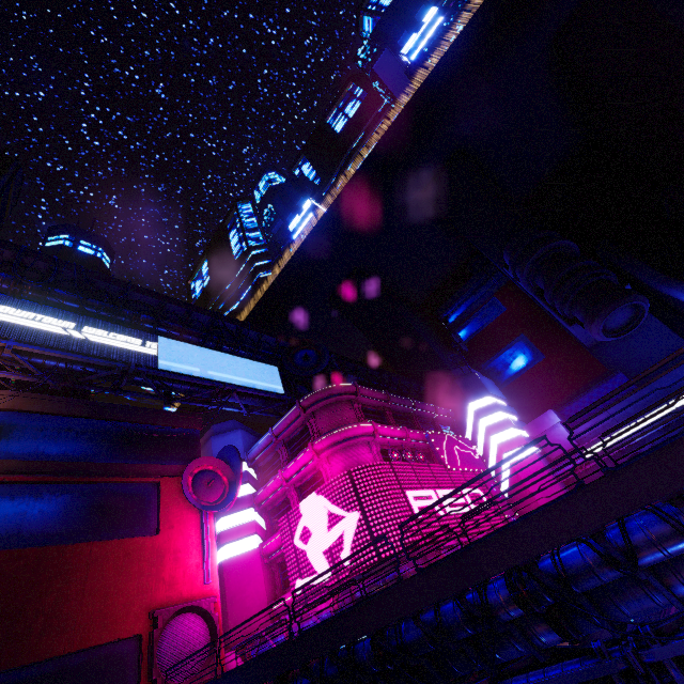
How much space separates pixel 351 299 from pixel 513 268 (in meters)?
28.7

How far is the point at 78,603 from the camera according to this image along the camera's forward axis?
1756cm

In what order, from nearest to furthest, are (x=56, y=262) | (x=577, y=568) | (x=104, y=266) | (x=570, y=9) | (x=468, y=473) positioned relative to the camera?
(x=577, y=568)
(x=56, y=262)
(x=468, y=473)
(x=570, y=9)
(x=104, y=266)

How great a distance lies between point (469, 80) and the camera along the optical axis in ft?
162

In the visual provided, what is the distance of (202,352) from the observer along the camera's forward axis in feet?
109

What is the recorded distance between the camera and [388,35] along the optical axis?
7200cm

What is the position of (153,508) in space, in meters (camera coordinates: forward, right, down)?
(23.06, -12.72, 11.21)

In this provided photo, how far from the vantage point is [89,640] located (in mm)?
16922

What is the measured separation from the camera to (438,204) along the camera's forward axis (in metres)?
56.5

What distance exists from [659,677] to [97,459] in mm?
28016

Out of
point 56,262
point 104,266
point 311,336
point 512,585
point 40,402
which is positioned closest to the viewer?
point 512,585

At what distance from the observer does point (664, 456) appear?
6.29 meters

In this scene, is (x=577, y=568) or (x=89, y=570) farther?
(x=89, y=570)

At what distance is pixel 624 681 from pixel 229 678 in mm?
12945

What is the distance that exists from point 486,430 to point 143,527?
125 feet

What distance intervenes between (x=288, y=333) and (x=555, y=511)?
65829 mm

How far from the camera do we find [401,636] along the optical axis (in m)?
9.47

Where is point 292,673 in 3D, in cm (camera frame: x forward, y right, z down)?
(1165, -169, 1130)

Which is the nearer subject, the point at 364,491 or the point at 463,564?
the point at 463,564

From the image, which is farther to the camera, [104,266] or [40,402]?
[104,266]

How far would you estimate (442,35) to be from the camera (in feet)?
188

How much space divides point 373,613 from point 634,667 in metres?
5.76

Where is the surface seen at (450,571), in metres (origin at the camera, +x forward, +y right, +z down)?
(8.38, 2.66, 5.61)
